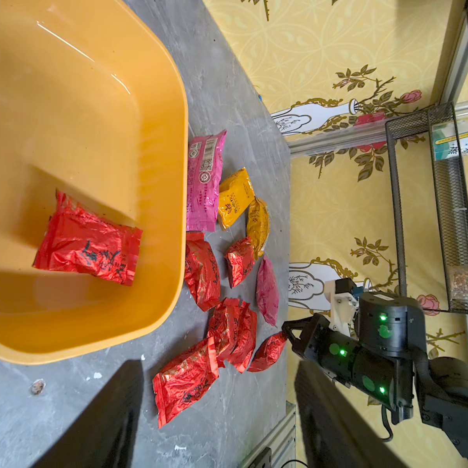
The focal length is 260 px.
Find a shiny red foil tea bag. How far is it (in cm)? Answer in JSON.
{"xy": [92, 246], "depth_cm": 20.2}
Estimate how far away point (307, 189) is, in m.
0.855
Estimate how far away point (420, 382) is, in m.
0.294
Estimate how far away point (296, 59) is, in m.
0.581
